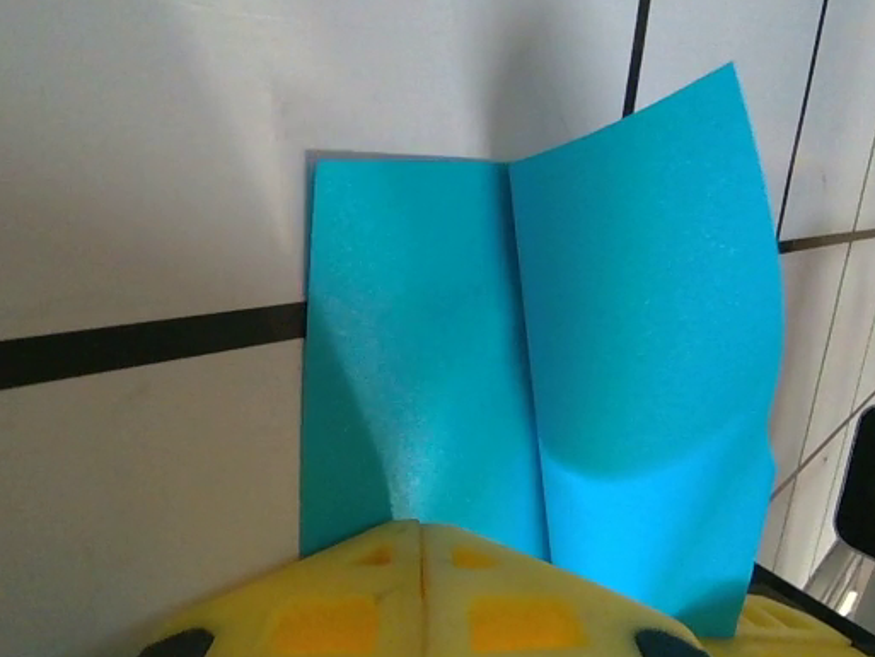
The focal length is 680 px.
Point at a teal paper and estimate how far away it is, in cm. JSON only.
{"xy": [650, 273], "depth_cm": 8.4}
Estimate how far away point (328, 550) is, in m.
0.081
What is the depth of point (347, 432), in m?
0.080
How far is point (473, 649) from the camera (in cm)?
6.2
